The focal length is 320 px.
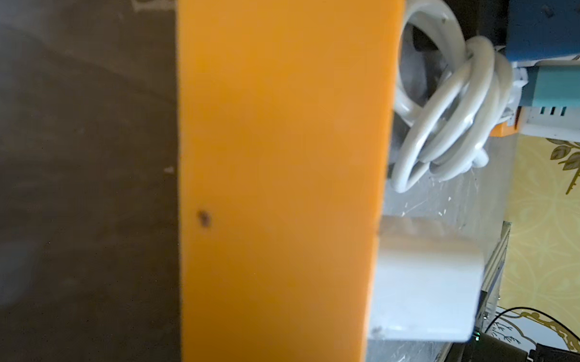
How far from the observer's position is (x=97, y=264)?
0.071 meters

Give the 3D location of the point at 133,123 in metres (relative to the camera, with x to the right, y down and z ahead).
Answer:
(-0.037, -0.013, 0.073)

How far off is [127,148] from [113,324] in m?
0.041

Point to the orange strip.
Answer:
(280, 153)

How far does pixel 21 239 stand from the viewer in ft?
0.193

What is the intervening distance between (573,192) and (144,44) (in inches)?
29.13

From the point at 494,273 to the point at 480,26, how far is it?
1.817 feet

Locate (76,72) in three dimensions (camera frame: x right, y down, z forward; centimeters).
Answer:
(-4.4, -2.1, 6.2)

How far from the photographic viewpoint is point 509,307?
717 millimetres

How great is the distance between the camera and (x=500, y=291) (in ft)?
2.356

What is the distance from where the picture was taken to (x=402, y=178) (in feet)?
0.503

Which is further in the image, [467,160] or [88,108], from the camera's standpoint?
[467,160]

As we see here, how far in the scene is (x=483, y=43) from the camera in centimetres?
14.9

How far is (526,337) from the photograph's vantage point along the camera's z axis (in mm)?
713

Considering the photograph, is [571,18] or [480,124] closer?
[480,124]

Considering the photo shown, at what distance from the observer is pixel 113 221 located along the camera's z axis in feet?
0.238

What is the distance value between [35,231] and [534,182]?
75.4 centimetres

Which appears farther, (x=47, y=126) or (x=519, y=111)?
(x=519, y=111)
